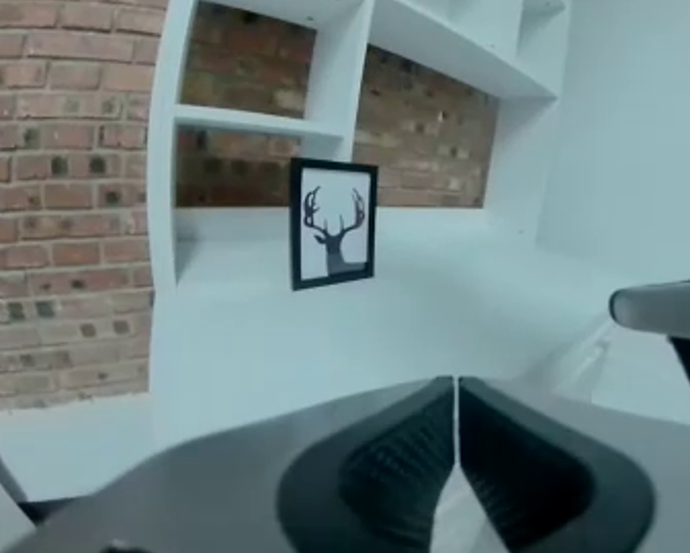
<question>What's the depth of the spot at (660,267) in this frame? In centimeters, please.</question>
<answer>69.4 centimeters</answer>
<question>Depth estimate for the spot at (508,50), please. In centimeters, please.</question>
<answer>56.2 centimeters</answer>
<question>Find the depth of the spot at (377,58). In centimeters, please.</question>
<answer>74.6 centimeters</answer>
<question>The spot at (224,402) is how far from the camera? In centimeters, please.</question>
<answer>28.6 centimeters</answer>
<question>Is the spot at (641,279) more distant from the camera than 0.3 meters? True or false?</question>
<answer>true</answer>
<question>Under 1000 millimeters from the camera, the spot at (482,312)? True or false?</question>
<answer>true</answer>
